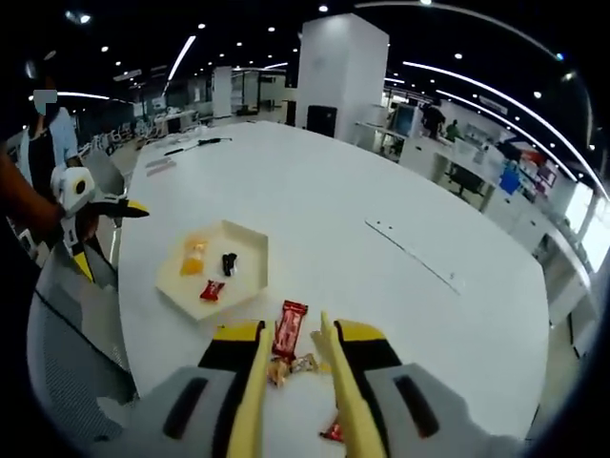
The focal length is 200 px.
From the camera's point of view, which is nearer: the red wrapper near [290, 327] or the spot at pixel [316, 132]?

the red wrapper near [290, 327]

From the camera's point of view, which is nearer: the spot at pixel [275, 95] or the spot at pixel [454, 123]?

the spot at pixel [454, 123]

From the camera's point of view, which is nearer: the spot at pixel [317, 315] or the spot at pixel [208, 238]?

the spot at pixel [317, 315]

